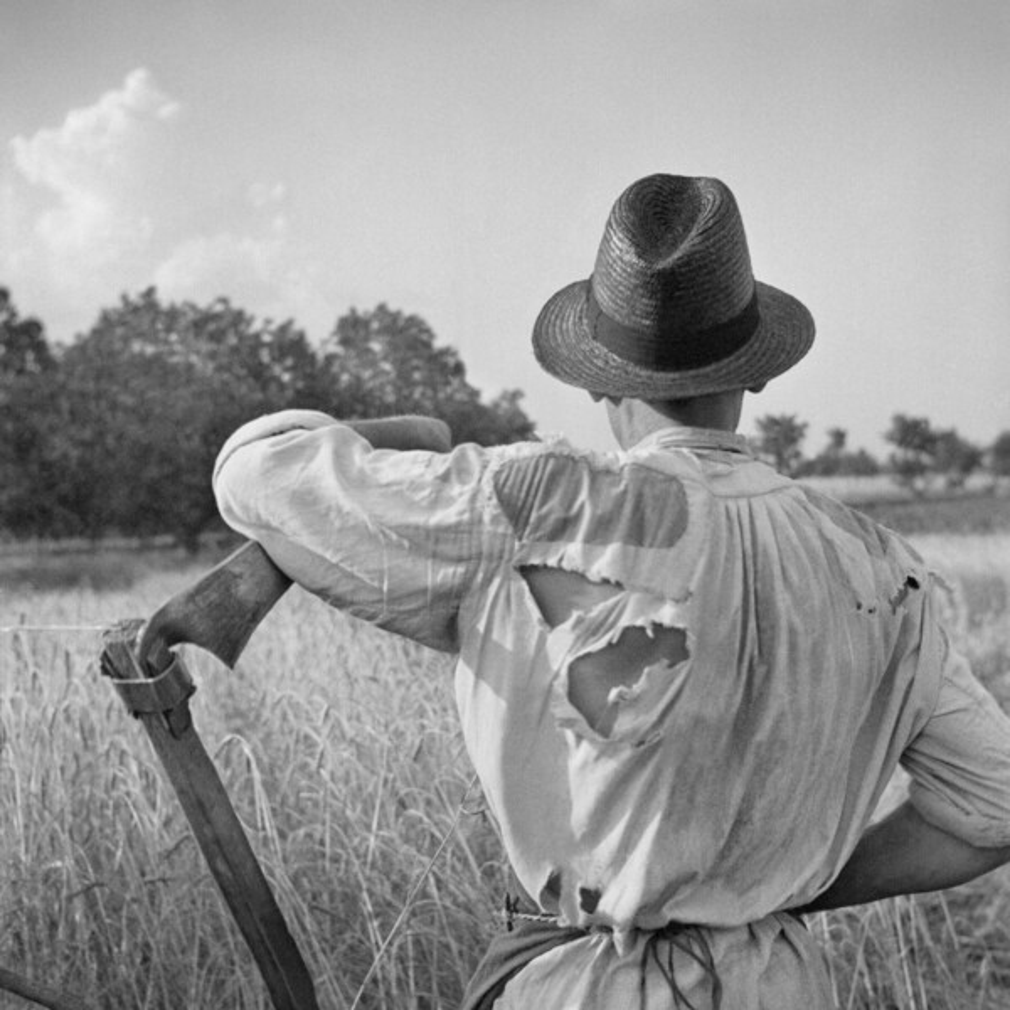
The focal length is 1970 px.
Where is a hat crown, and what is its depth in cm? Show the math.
Pixel: (674, 256)
Edge pixels: (638, 329), (712, 179)
Span in pixels = sqrt((712 - 638)**2 + (329 - 179)**2) = 167 px
Actual span ~ 16.7 cm
Depth = focal length * actual span / span in pixels = 1970 * 16.7 / 167 = 197.0 cm
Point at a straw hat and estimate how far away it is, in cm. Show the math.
Pixel: (672, 303)
Edge pixels: (534, 334), (790, 297)
Span in pixels = sqrt((790 - 534)**2 + (334 - 297)**2) = 259 px
Actual span ~ 25.8 cm
Depth = focal length * actual span / span in pixels = 1970 * 25.8 / 259 = 196.2 cm
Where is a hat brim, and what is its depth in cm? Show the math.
Pixel: (638, 382)
Edge pixels: (534, 352), (807, 349)
Span in pixels = sqrt((807 - 534)**2 + (352 - 349)**2) = 273 px
Actual span ~ 27.7 cm
Depth = focal length * actual span / span in pixels = 1970 * 27.7 / 273 = 199.9 cm
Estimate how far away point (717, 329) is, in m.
1.958
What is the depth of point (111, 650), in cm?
179.4
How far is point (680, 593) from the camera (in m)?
1.784
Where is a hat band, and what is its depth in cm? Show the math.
Pixel: (674, 342)
Edge pixels: (593, 339), (748, 339)
Span in pixels = 748 - 593 = 155 px
Actual span ~ 15.3 cm
Depth = focal length * actual span / span in pixels = 1970 * 15.3 / 155 = 194.5 cm
